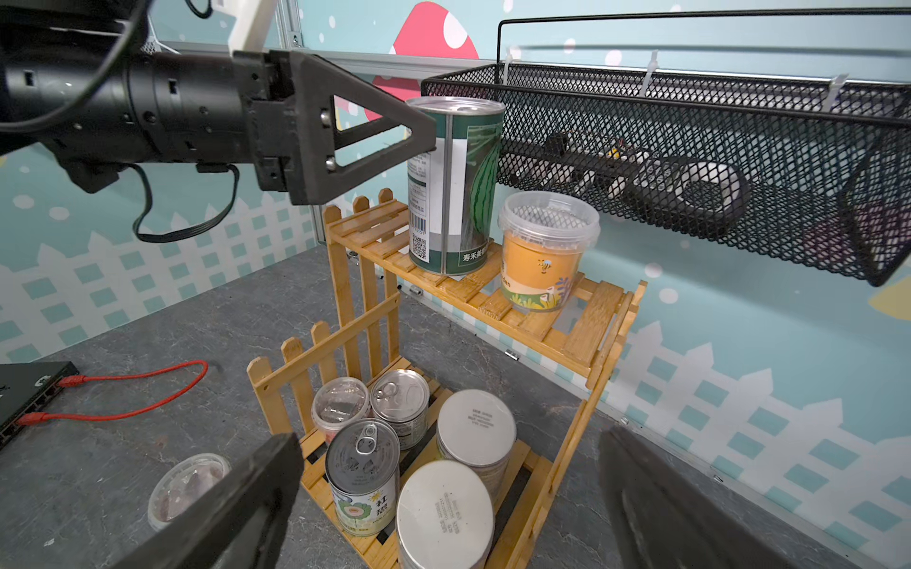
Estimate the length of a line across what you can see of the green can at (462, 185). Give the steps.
Real size ≈ 6.7 cm
Edge pixels: (408, 185), (494, 185)
Size in the image = 494 - 408 = 86 px
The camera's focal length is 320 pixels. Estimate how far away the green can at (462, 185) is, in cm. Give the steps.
Distance = focal length × real size / size in the image = 320 × 6.7 / 86 = 24.9 cm
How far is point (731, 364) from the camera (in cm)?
41.4
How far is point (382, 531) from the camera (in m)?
0.35
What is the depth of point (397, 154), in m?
0.20
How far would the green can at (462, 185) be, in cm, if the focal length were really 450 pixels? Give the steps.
Distance = focal length × real size / size in the image = 450 × 6.7 / 86 = 35.1 cm
